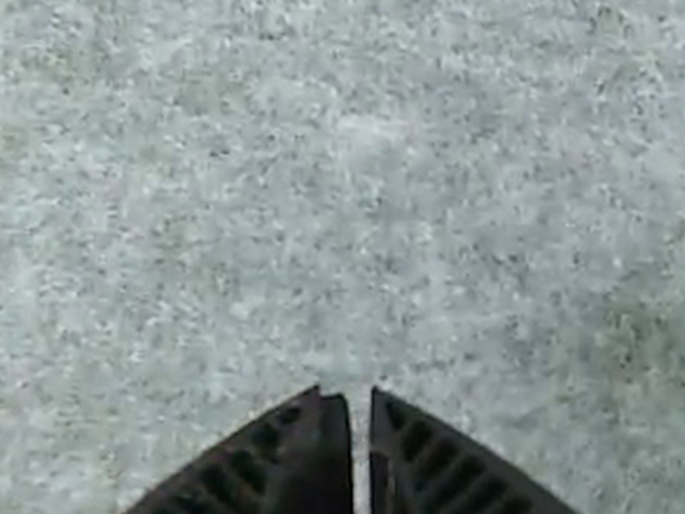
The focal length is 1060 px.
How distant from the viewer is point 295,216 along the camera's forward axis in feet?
0.587

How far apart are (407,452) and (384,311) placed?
53 millimetres

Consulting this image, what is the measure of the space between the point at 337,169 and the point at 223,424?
4.6 centimetres

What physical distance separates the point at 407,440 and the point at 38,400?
8.3 centimetres

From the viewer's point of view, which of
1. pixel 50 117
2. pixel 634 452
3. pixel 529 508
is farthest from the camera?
pixel 50 117

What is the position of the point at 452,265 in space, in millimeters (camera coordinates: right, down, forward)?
(18, 1, 172)

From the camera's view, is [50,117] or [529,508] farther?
[50,117]

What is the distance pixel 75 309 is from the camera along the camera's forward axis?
0.183m

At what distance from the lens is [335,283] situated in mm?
175

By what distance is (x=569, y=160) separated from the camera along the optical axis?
0.172m

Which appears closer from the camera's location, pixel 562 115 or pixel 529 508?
pixel 529 508

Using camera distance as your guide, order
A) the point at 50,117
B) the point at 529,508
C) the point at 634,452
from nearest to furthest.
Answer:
the point at 529,508, the point at 634,452, the point at 50,117

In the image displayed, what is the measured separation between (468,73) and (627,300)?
1.83 inches

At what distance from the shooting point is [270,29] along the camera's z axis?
187 mm

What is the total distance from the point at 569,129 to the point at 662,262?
0.027 meters

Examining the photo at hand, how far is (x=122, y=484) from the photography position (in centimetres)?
17.4

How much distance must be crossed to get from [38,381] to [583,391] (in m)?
0.090

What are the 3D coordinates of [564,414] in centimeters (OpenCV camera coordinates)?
(3.5, 2.5, 16.3)

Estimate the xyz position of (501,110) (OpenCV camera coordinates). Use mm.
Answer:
(26, -24, 176)

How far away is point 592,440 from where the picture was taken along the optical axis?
161 mm

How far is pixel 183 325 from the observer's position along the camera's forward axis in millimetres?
179

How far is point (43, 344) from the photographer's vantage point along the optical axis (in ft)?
0.601
